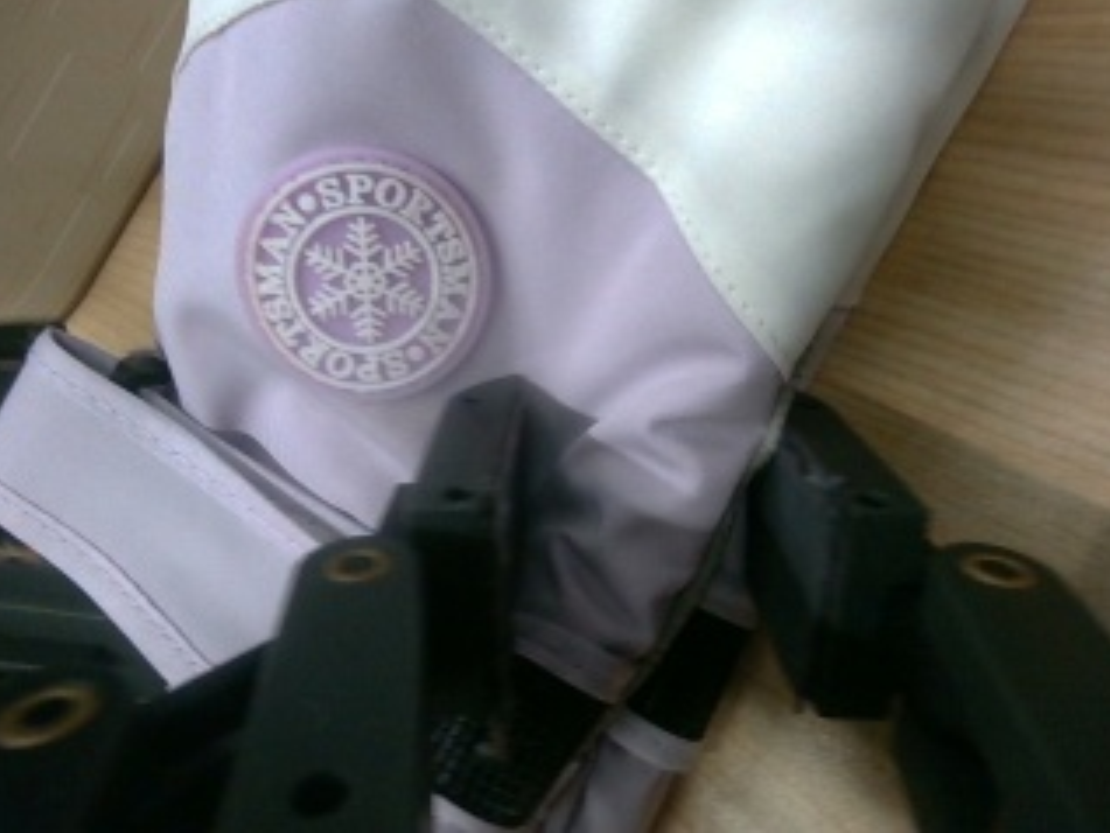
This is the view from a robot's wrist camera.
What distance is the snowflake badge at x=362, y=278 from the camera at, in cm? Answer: Approximately 9.9 centimetres.
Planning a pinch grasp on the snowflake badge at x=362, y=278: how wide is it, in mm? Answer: I'd put it at 33 millimetres.
